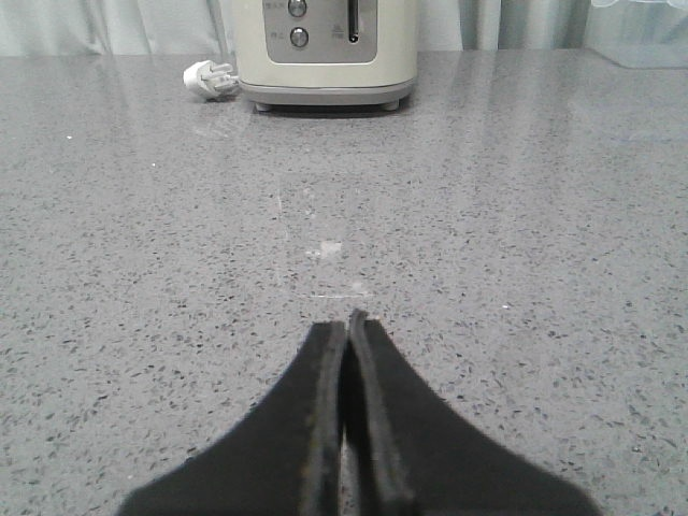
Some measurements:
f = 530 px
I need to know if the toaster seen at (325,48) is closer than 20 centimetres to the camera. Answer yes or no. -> No
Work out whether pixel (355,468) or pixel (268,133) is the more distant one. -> Pixel (268,133)
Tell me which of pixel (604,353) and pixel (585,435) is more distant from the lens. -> Pixel (604,353)
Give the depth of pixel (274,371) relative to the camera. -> 19.0 centimetres
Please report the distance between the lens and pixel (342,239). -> 26.6 centimetres
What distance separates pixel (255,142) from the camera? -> 38.8 centimetres
